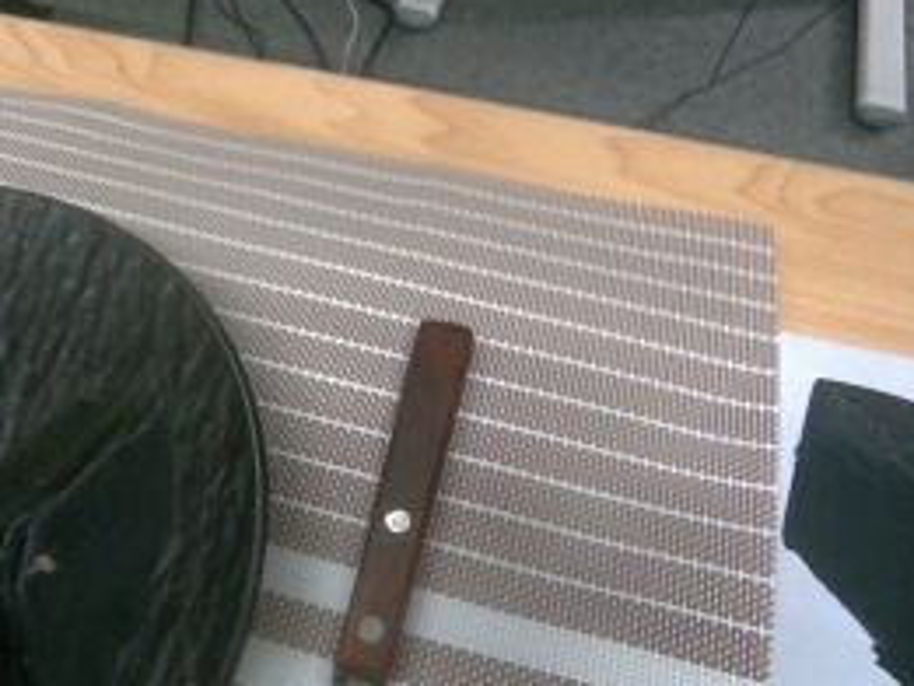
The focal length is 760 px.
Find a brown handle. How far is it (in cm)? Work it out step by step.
Location: (446, 341)
Edge pixels: (359, 677), (448, 324)
Span in pixels = sqrt((448 - 359)^2 + (677 - 324)^2) = 364 px
Real span: about 9.6 cm
Distance from the camera = focal length * real span / span in pixels = 760 * 9.6 / 364 = 20.0 cm
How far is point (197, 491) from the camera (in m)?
0.182
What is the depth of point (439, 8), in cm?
127.2
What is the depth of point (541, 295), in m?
0.236
